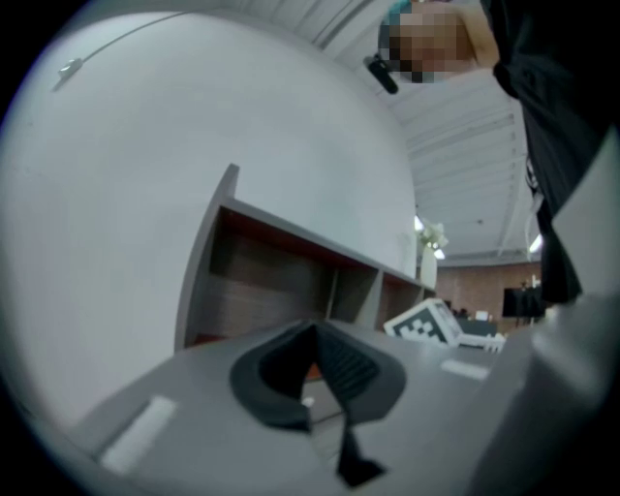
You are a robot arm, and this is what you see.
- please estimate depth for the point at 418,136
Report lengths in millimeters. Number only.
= 1157
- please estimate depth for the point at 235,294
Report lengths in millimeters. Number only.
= 257
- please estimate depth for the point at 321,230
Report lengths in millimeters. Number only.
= 387
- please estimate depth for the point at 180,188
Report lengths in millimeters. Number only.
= 214
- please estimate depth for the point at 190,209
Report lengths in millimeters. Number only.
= 225
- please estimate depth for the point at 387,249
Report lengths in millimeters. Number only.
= 573
